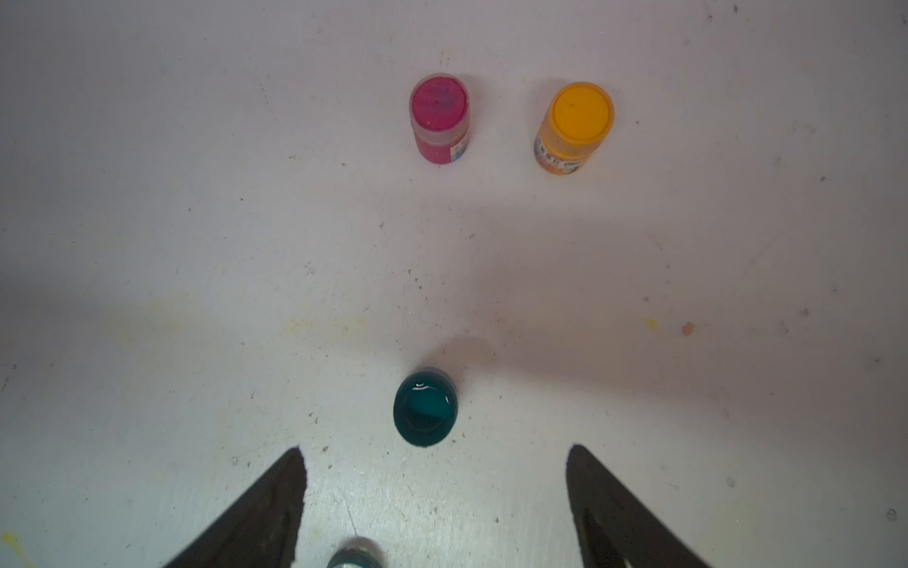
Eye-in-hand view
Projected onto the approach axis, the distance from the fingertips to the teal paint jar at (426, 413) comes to 0.05 meters.
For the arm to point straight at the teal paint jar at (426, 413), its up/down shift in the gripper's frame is 0.04 meters down.
